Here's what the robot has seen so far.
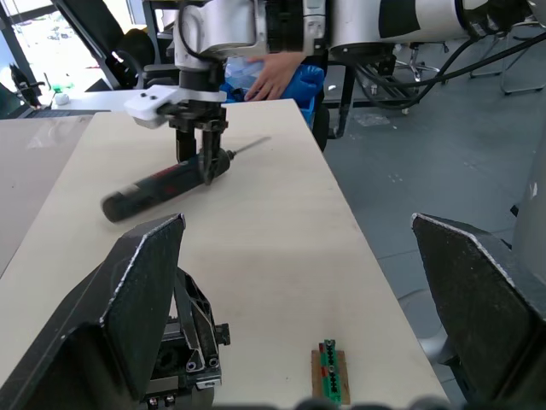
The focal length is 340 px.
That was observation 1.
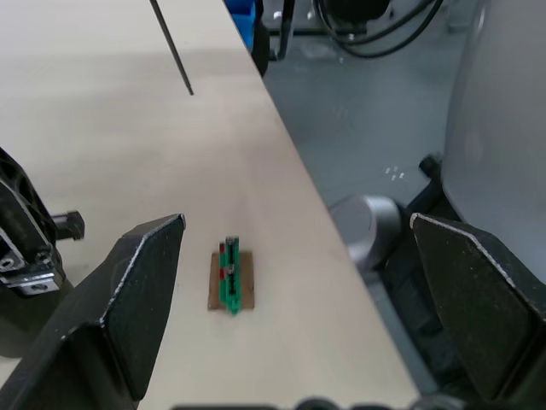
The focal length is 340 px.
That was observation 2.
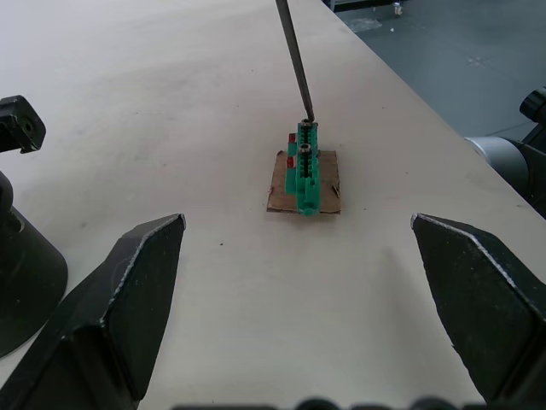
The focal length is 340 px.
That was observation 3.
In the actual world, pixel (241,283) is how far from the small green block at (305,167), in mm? 49 mm.
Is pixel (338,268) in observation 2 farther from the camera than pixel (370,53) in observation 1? No.
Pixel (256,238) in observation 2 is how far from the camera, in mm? 237 mm.
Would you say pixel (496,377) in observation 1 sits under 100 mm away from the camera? Yes.
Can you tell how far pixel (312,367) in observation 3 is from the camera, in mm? 95 mm.
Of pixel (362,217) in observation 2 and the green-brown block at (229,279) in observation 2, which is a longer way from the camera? Pixel (362,217) in observation 2.
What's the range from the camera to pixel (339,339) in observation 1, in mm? 284 mm.
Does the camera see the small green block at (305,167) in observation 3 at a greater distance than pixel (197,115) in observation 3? No.
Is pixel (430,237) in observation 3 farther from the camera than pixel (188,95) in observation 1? No.
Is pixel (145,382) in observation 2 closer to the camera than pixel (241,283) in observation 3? Yes.
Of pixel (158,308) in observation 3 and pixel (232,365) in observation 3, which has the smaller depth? Pixel (158,308) in observation 3.
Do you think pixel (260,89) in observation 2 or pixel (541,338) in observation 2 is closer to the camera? Pixel (541,338) in observation 2.
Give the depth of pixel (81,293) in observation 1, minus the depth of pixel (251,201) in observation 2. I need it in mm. -200 mm.
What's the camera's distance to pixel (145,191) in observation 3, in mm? 152 mm.
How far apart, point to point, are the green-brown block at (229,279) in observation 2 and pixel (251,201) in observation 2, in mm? 73 mm.
